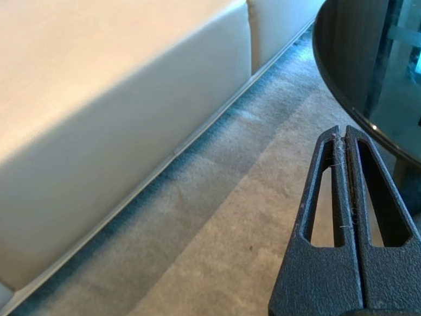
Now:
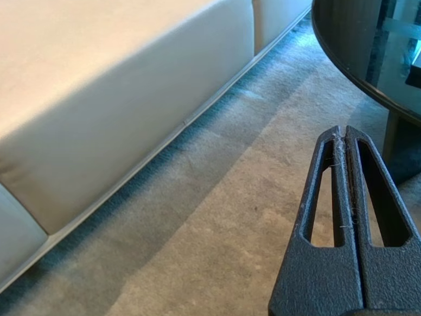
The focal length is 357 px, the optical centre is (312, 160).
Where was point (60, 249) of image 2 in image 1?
[34, 297]
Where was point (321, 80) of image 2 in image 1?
[324, 99]
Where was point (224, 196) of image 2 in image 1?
[217, 232]
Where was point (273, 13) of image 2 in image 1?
[272, 30]
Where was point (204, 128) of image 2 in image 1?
[197, 154]
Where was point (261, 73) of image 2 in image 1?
[260, 91]
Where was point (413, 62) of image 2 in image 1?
out of view
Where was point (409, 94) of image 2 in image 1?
out of view
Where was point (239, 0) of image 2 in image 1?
[234, 19]
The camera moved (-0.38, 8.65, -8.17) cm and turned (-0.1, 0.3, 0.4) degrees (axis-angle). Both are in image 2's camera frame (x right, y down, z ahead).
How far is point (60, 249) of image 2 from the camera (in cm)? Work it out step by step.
Same point in image 1: (34, 297)
Lens distortion: small
Without the rotation = (34, 297) rotated by (0.1, -0.3, -0.4) degrees = (32, 299)
Parallax in y = 299 - 249 = 50 px
Pixels from centre = 299 - 160 = 139 px
Depth = (focal length · move down - pixels from centre · move ahead) / parallax = (357 · 8.65 - 139 · (-8.17)) / 50 = (3088.05 - (-1135.63)) / 50 = 4223.68 / 50 = 84.5 cm
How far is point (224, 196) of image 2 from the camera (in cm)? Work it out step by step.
Same point in image 1: (217, 232)
Lens distortion: small
Without the rotation = (217, 232) rotated by (0.1, -0.3, -0.4) degrees = (216, 232)
Parallax in y = 232 - 196 = 36 px
Pixels from centre = 232 - 160 = 72 px
Depth = (focal length · move down - pixels from centre · move ahead) / parallax = (357 · 8.65 - 72 · (-8.17)) / 36 = (3088.05 - (-588.24)) / 36 = 3676.29 / 36 = 102.1 cm
